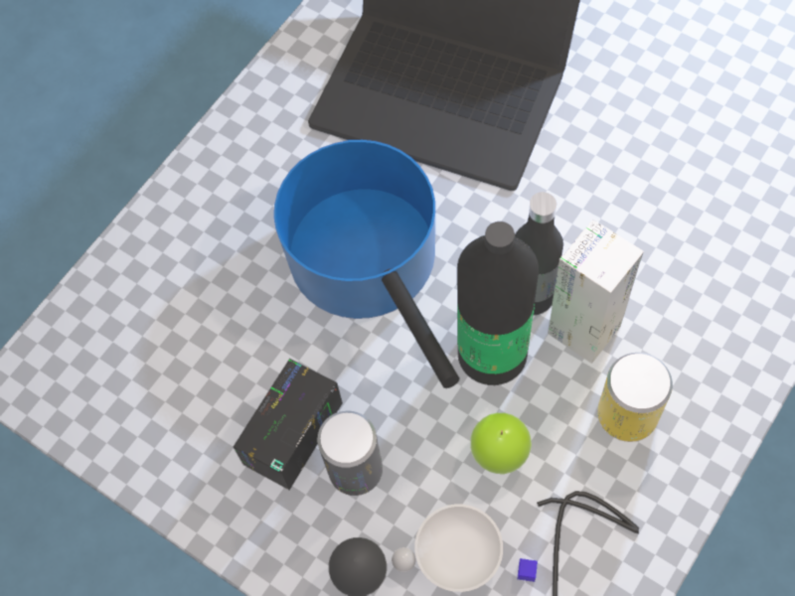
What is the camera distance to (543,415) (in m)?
1.412

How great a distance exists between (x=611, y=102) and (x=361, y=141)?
37.9cm

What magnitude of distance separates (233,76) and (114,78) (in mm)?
249

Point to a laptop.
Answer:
(451, 81)

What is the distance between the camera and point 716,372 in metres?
1.425

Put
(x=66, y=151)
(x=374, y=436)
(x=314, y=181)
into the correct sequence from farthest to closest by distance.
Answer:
(x=66, y=151)
(x=314, y=181)
(x=374, y=436)

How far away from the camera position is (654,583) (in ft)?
4.326

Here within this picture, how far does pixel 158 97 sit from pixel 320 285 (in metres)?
1.125

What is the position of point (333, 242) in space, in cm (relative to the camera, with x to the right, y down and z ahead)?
(-8.5, -7.3, 152.6)

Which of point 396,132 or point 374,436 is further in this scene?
point 396,132

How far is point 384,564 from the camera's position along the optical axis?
1.297 metres

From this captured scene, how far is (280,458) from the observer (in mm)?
1330

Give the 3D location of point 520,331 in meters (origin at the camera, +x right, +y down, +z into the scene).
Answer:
(0.139, 0.038, 1.304)

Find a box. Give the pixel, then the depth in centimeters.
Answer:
(592, 290), 128.0 centimeters

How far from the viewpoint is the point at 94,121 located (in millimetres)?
2367

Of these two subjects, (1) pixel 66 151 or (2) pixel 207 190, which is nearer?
(2) pixel 207 190

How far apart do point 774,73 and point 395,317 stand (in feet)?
2.109

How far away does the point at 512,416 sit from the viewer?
135.6 cm

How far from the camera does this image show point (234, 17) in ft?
8.090
